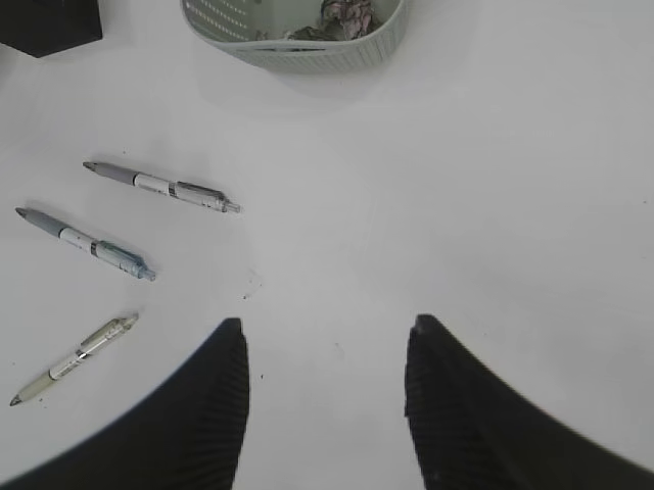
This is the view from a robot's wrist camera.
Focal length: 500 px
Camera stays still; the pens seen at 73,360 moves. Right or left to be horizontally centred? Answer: right
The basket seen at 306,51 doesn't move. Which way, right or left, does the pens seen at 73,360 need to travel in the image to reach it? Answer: right
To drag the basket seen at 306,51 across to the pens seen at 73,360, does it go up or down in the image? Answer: down
